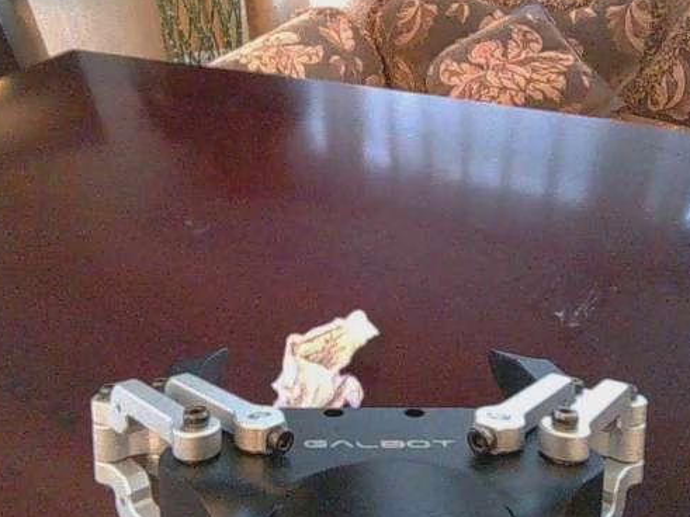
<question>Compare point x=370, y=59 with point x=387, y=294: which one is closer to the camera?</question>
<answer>point x=387, y=294</answer>
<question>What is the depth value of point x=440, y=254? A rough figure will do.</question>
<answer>30 centimetres</answer>
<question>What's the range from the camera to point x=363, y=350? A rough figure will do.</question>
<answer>25 centimetres</answer>
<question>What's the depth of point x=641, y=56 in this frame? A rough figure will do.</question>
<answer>126 centimetres</answer>
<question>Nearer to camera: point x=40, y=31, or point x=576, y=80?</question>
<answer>point x=576, y=80</answer>
